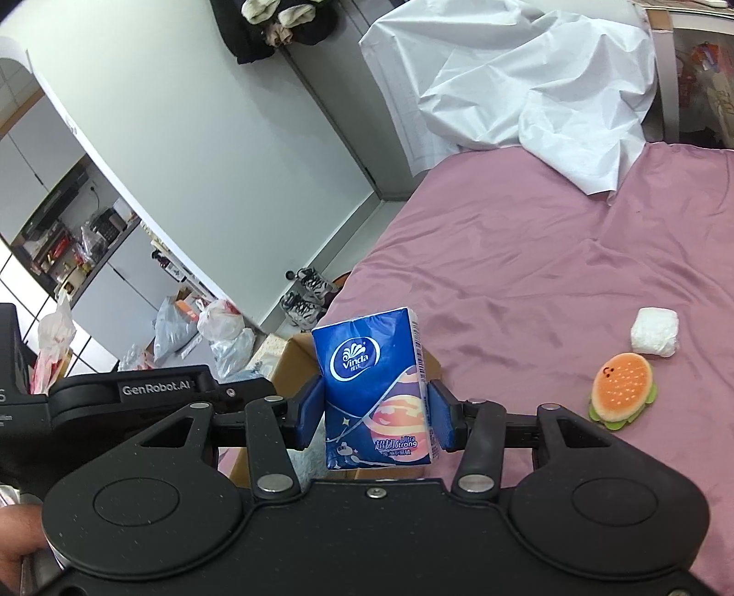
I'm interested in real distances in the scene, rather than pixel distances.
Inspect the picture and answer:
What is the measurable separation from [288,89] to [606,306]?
1.537 metres

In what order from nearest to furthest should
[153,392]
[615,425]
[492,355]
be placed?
[153,392] < [615,425] < [492,355]

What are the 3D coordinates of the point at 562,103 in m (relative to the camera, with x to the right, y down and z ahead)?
(0.364, -0.388, 0.514)

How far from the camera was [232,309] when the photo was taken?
55.02 inches

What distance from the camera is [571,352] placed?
27.9 centimetres

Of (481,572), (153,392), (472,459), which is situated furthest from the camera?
(153,392)

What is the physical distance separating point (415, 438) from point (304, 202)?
1502 millimetres

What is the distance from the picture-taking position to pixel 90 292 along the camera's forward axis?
1734mm

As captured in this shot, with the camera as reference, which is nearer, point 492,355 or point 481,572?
point 481,572

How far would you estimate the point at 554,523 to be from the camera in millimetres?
42

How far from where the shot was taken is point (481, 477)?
58mm

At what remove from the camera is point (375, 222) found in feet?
5.433

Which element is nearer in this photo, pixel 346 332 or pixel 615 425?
pixel 346 332

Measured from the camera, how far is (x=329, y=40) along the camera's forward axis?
1.073m

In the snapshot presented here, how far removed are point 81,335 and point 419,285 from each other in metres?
2.818

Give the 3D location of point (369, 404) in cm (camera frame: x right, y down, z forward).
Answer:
(-0.2, 3.9, 12.7)

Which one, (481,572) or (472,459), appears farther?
(472,459)

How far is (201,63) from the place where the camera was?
3.284ft

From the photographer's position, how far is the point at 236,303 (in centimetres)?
135.5

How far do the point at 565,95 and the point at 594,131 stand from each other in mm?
98

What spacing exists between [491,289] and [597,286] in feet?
0.415

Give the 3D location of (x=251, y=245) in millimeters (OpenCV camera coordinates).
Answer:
(-521, -241, 1356)

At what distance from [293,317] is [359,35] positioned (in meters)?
1.138
